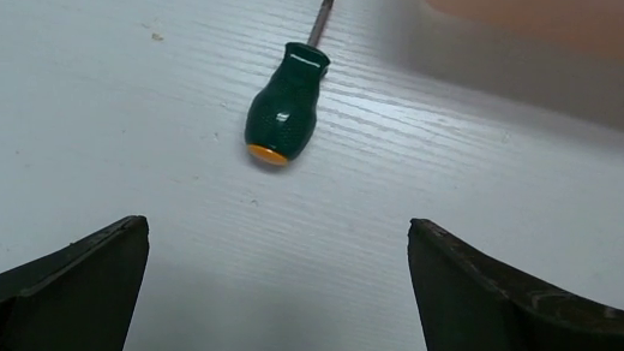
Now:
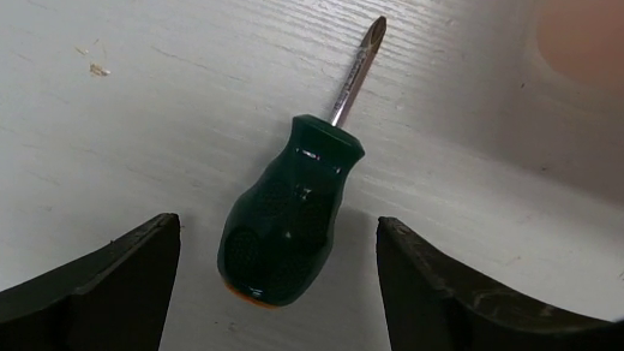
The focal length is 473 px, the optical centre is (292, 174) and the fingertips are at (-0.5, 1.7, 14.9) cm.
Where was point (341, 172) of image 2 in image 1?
[318, 72]
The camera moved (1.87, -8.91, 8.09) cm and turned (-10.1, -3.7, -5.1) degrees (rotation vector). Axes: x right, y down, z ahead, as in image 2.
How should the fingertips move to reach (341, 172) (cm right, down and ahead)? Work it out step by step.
Same point in image 1: (318, 72)
Lens distortion: small
With the camera's turn undone = (318, 72) rotated by (10.1, 3.7, 5.1) degrees = (365, -16)
Shift in y = -16 - 172 = -188 px
Pixels from centre = -16 - 174 = -190 px
Depth = (focal length * move down - pixels from centre * move ahead) / shift = (473 * (-8.91) - (-190) * 8.09) / (-188) = (-4214.43 - (-1537.1)) / (-188) = -2677.33 / (-188) = 14.2 cm
Right of the camera = (x - centre x) * depth / focal length = (341 - 292) * 14.2 / 473 = 1.5 cm
Down from the camera = (y - centre y) * depth / focal length = (172 - 174) * 14.2 / 473 = -0.1 cm
Offset = (right, down, depth) - fingertips = (1.5, -0.1, 14.2) - (-0.5, 1.7, 14.9) = (2.0, -1.8, -0.7) cm
Between the fingers? maybe
